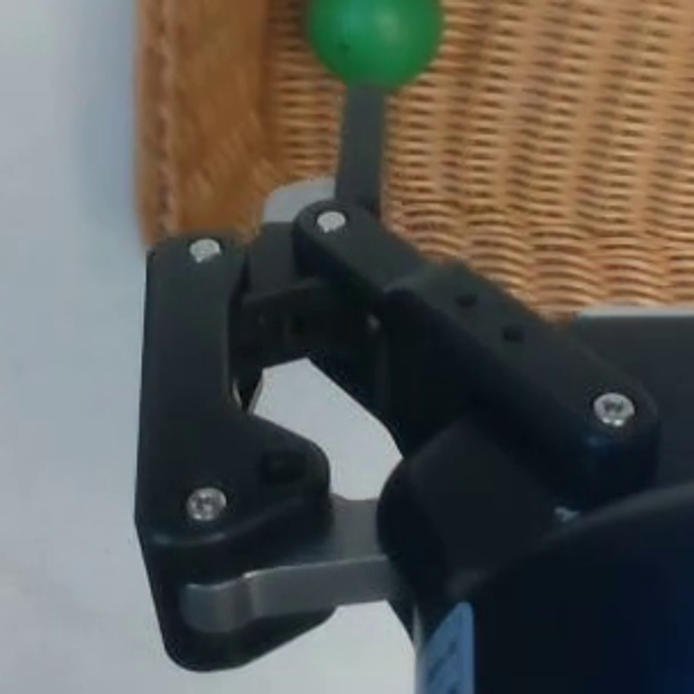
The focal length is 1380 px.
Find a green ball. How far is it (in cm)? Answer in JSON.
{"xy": [373, 21], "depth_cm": 42.6}
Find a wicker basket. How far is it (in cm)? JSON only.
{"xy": [688, 1], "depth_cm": 45.6}
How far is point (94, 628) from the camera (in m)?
0.68
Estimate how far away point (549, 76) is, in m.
0.47
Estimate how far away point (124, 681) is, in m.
0.70
